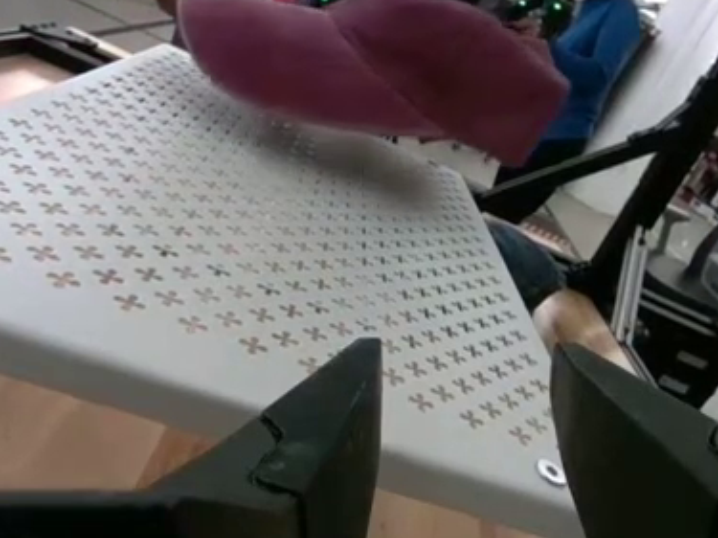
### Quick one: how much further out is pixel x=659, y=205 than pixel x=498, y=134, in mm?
Roughly 499 mm farther from the camera.

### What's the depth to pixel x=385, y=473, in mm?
Estimated at 157 mm.

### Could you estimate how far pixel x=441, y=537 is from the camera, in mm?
Looks like 309 mm.

